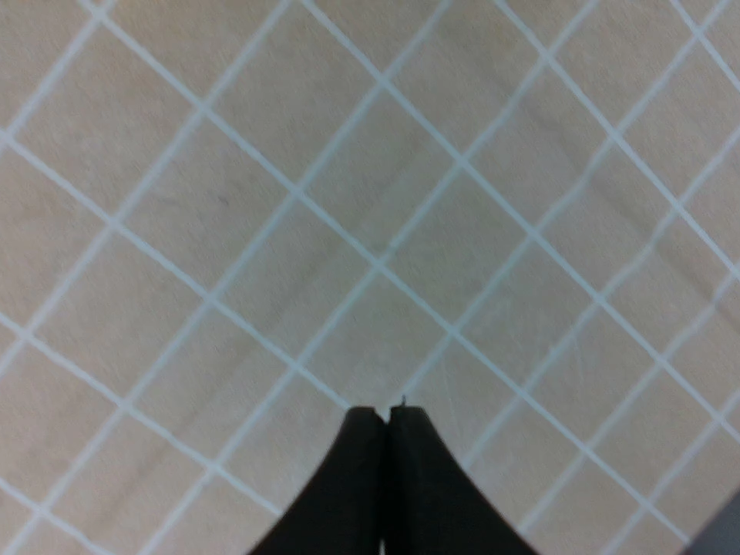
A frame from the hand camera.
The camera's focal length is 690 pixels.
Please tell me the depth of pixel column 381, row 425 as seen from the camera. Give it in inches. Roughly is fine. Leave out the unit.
4
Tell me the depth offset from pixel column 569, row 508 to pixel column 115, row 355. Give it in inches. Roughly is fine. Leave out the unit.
-2
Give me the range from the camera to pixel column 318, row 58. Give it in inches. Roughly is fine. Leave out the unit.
9
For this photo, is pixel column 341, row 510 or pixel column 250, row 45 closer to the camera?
pixel column 341, row 510
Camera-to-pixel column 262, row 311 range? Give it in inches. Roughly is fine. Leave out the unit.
10
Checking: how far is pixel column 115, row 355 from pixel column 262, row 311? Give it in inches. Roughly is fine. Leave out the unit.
2
